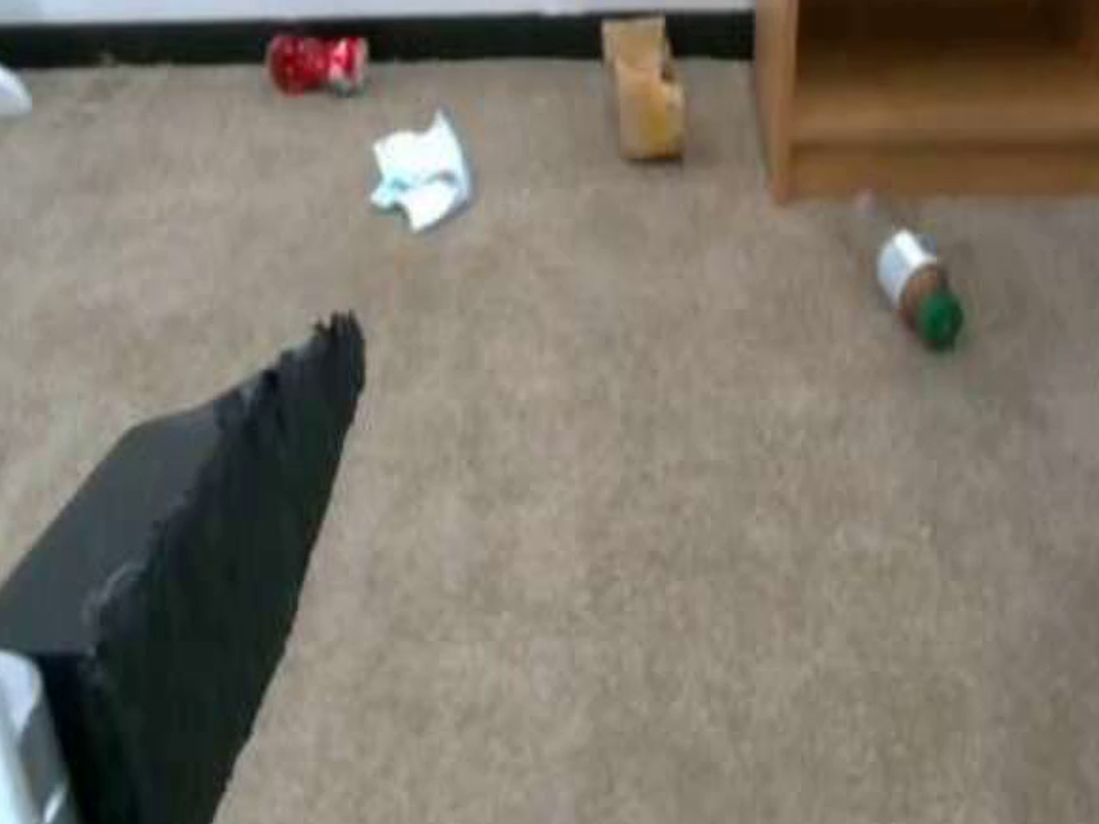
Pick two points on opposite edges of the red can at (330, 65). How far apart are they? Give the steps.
Real span ≈ 13.2 cm
Endpoints: (266, 65), (366, 65)
Span in pixels = 366 - 266 = 100 px
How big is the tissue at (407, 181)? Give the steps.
Real span ≈ 11.0 cm
Endpoints: (370, 198), (467, 155)
Span in pixels = √((467 - 370)² + (198 - 155)²) = 106 px
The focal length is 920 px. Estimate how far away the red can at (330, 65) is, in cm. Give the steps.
Distance from the camera = focal length × real span / span in pixels = 920 × 13.2 / 100 = 121.4 cm
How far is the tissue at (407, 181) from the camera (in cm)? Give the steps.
Distance from the camera = focal length × real span / span in pixels = 920 × 11.0 / 106 = 95.5 cm
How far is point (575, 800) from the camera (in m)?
0.555
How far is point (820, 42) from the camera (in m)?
1.121
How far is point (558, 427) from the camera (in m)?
0.772
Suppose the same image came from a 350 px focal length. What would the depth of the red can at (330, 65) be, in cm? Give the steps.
Distance from the camera = focal length × real span / span in pixels = 350 × 13.2 / 100 = 46.2 cm
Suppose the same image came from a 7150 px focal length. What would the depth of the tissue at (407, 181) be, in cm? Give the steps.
Distance from the camera = focal length × real span / span in pixels = 7150 × 11.0 / 106 = 742.0 cm
